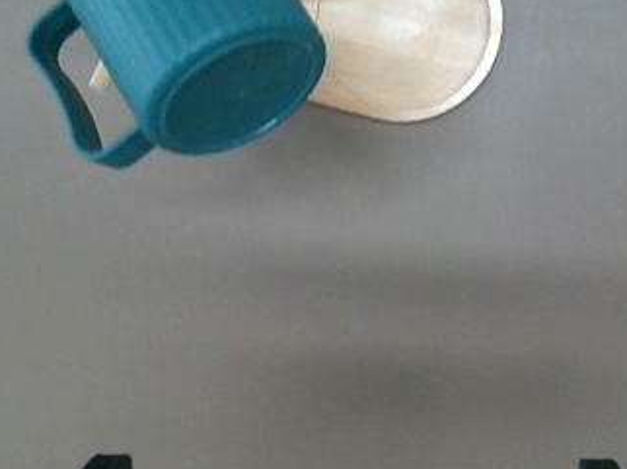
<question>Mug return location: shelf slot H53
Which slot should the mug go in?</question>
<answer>Slot H53</answer>
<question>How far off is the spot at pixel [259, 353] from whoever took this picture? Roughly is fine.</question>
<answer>22 inches</answer>
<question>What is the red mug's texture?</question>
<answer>The mug is teal blue rather than red, and its side is ribbed.</answer>
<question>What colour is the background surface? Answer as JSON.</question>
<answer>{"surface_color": "grey"}</answer>
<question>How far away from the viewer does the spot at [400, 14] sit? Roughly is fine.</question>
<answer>20 inches</answer>
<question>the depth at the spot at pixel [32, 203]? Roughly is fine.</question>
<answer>23 inches</answer>
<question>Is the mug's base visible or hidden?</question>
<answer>The mug is tilted so that its base is visible.</answer>
